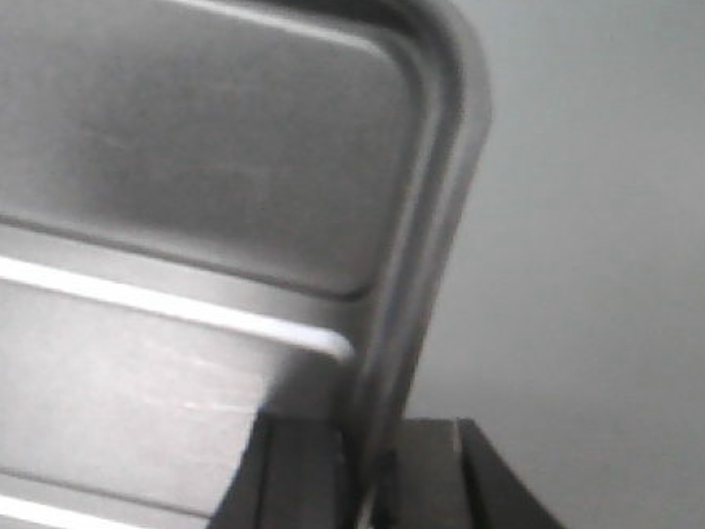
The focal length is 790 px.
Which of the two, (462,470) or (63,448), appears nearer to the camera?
(462,470)

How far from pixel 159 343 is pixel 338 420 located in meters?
0.030

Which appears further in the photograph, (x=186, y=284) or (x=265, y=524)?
(x=186, y=284)

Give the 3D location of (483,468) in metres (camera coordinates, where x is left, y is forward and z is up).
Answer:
(-0.016, 0.095, -0.024)

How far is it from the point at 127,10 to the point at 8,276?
0.044m

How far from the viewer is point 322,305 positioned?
0.116 m

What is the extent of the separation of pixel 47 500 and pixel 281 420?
0.165ft

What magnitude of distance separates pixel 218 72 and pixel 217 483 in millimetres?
65

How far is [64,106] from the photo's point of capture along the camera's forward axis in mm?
110

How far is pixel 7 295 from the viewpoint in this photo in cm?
12.1

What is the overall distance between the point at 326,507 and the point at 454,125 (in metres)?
0.049

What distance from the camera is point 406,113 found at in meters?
0.106

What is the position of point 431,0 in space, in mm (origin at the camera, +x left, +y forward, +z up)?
(-9, 95, 32)

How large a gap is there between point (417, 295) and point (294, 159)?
2.5cm

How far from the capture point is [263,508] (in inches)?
3.52

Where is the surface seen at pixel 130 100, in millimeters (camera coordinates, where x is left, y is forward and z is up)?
(30, 108, 22)

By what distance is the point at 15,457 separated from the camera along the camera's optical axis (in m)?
0.131

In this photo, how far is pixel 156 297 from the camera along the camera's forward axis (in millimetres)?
119

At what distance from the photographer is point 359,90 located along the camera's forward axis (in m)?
0.105

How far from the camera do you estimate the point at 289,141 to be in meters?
0.108
